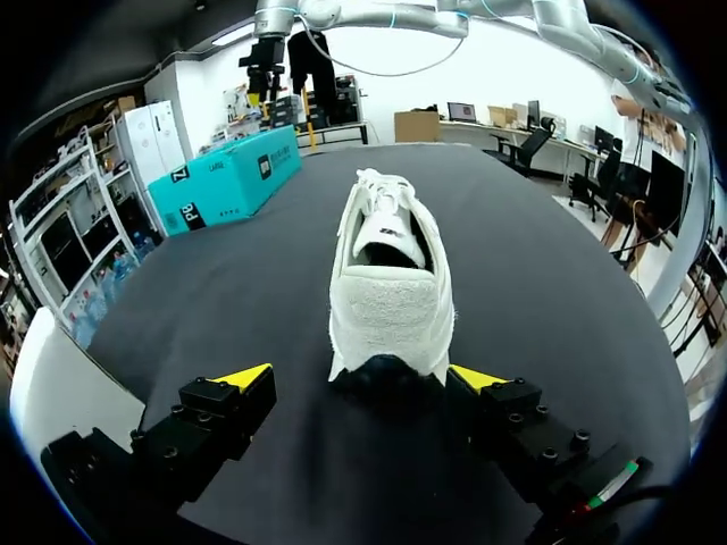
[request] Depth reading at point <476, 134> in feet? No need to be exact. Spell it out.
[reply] Eight feet.
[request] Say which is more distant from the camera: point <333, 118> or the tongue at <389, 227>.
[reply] Point <333, 118>.
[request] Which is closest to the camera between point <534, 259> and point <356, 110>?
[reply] Point <534, 259>.
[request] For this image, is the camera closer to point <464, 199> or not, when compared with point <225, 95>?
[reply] Yes.
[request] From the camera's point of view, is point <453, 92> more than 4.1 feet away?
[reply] Yes.
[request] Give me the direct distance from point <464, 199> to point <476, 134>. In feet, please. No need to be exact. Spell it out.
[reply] Ten feet.
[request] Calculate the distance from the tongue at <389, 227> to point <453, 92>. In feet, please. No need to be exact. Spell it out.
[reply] Eleven feet.
